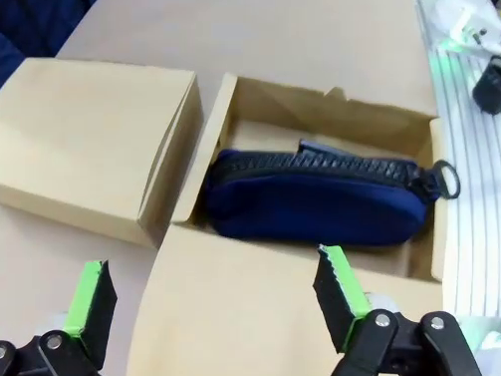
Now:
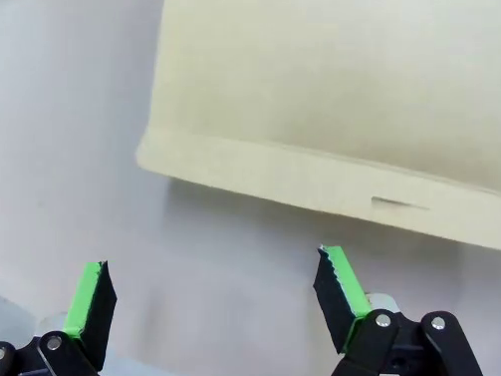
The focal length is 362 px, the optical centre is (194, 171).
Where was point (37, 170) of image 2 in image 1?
out of view
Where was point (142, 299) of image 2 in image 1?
out of view
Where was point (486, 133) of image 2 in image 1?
out of view
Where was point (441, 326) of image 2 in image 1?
on the gripper
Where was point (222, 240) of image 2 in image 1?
out of view
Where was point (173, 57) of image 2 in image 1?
out of view
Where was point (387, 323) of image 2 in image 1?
on the gripper
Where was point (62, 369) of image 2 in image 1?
on the gripper
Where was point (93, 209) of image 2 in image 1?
out of view
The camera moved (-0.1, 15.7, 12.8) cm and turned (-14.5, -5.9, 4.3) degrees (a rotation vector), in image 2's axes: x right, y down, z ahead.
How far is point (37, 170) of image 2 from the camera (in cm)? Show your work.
Match in image 1: out of view, so can't triangulate
Estimated depth ~ 24.9 cm
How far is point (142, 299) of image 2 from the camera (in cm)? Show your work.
Match in image 1: out of view, so can't triangulate
Estimated depth ~ 20.7 cm
